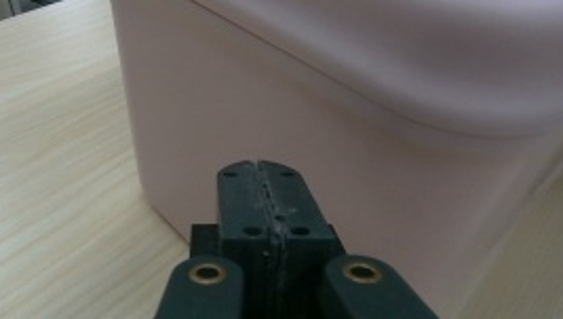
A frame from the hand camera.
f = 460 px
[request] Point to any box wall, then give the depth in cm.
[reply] (361, 113), 9.5 centimetres
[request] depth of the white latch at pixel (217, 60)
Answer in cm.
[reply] not visible
